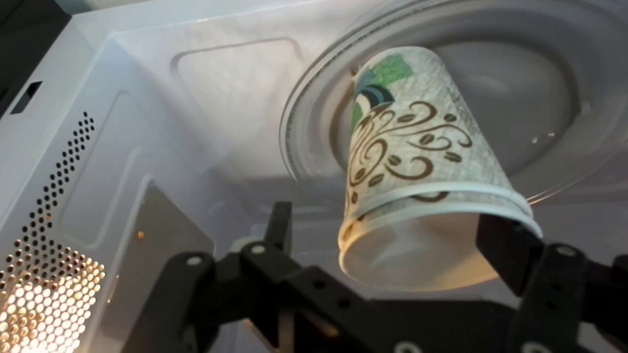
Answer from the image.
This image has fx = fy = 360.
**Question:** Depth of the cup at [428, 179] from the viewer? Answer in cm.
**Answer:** It's about 14.1 centimetres away.

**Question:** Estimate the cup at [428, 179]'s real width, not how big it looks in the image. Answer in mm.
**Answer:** Somewhere near 74 millimetres.

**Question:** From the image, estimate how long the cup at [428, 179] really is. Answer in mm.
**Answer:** Around 114 millimetres long.

